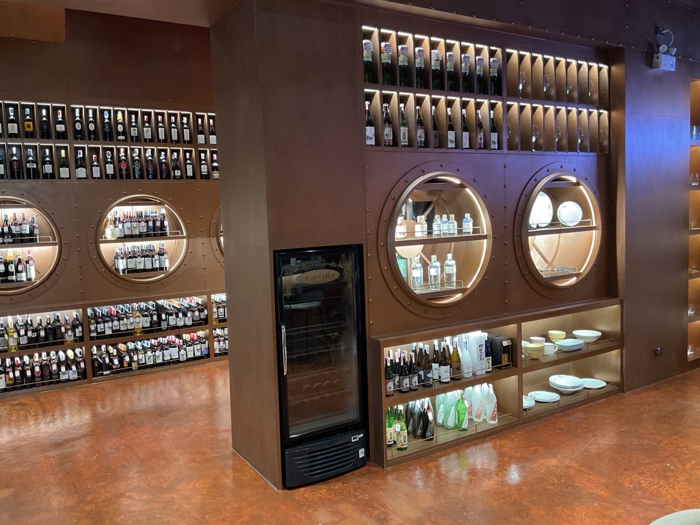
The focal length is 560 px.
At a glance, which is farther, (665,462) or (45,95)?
(45,95)

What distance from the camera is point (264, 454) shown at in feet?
11.5

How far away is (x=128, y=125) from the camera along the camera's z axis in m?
6.09

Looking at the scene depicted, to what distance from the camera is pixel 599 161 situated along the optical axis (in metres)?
4.91

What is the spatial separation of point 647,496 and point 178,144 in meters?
5.48

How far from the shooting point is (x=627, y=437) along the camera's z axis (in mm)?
3969

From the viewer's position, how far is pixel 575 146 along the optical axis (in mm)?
4816

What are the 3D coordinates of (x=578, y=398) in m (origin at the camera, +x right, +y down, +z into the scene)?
(1.90, 1.13, 4.69)

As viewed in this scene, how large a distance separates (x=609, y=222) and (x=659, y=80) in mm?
1354

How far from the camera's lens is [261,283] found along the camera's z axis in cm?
339

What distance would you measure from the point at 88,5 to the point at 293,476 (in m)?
2.98

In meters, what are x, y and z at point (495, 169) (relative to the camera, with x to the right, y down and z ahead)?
(1.10, -0.70, 4.28)

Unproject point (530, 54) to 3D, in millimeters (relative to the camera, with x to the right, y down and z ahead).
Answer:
(1421, -1636, 4453)

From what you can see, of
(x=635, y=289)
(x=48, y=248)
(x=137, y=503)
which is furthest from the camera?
(x=48, y=248)

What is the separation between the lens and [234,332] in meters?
3.82

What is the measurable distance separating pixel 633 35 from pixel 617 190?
131 cm

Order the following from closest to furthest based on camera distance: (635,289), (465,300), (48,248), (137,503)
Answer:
(137,503)
(465,300)
(635,289)
(48,248)

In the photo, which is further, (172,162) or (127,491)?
(172,162)

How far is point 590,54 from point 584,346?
8.13ft

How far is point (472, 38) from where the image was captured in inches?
162

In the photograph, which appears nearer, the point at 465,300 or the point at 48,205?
the point at 465,300

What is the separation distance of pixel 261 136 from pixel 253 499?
82.4 inches

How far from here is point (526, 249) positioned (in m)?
4.45
